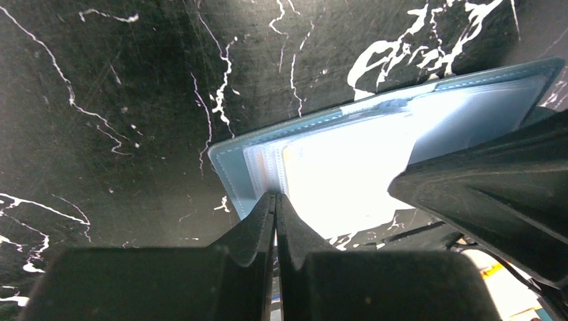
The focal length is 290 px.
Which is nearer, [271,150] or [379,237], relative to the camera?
[271,150]

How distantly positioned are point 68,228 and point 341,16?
0.472ft

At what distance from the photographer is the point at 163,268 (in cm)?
3.2

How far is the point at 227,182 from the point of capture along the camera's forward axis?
0.137 m

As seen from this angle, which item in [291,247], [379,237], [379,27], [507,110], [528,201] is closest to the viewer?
[291,247]

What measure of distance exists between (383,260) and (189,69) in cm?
8.0

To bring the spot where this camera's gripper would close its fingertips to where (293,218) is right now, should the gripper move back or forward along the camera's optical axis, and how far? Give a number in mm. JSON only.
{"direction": "back", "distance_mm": 44}

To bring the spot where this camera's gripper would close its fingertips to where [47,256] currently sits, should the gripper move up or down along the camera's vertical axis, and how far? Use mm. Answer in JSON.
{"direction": "down", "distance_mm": 28}

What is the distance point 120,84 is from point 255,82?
42 millimetres

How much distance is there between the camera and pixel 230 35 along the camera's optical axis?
0.280 feet

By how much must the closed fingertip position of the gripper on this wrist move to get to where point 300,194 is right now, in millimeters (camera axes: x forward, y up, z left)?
(6, 1, -14)

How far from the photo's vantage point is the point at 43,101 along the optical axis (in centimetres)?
8.3

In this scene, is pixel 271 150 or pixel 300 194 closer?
pixel 271 150

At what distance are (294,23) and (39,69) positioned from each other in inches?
2.83

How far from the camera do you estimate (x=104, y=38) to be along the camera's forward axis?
0.247 feet

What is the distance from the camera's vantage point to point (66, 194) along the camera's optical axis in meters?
0.113

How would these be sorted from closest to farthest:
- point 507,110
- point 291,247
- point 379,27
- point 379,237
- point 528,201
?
point 291,247 → point 379,27 → point 528,201 → point 507,110 → point 379,237

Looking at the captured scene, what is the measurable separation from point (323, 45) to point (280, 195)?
7.0 centimetres

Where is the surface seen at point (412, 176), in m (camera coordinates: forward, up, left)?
(0.145, -0.006, -0.067)

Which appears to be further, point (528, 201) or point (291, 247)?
point (528, 201)

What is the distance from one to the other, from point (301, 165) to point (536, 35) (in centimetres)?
11.7

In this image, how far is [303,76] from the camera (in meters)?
0.105

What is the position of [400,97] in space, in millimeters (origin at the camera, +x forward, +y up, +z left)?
(127, 29, -54)

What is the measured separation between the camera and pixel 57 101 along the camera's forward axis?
0.277 feet

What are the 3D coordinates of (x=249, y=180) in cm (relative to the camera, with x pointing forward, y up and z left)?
(13.9, -0.8, 1.4)

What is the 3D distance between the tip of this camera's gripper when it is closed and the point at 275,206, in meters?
0.027

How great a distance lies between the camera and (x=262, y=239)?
0.085 meters
